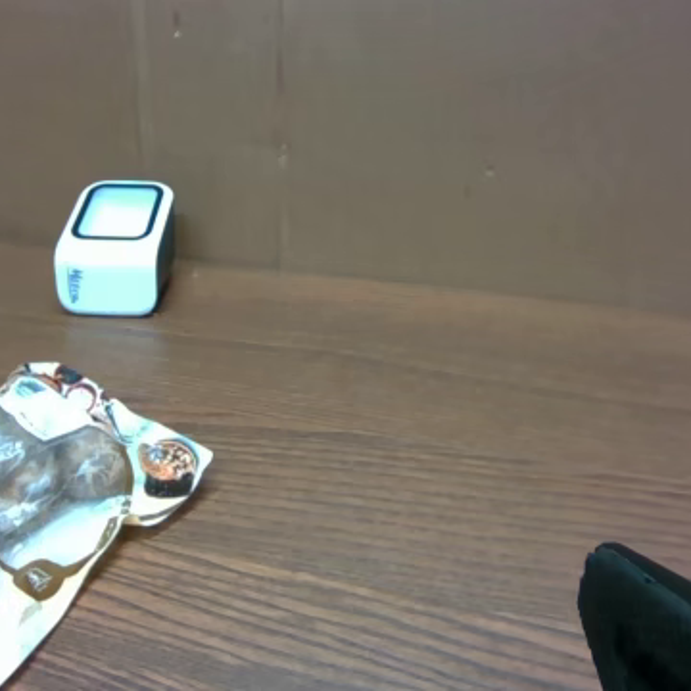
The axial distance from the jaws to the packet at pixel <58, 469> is 0.198 m.
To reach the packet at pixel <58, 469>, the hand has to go left.
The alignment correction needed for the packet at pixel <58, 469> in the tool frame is 0.121 m to the left and 0.125 m down.
